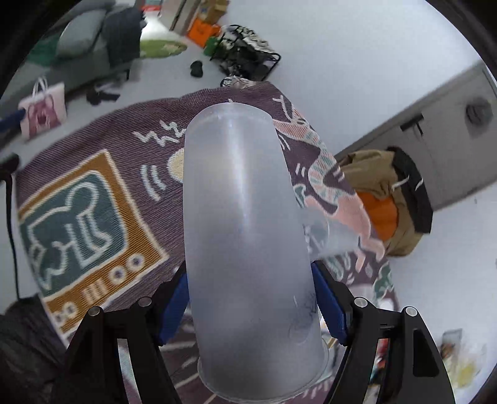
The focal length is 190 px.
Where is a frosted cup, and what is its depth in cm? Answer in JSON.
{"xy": [254, 306], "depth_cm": 7.3}
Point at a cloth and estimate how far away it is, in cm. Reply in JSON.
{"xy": [112, 187], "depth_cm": 20.2}
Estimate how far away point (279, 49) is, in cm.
128.2
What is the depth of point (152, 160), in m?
0.244
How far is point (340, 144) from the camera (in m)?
1.487
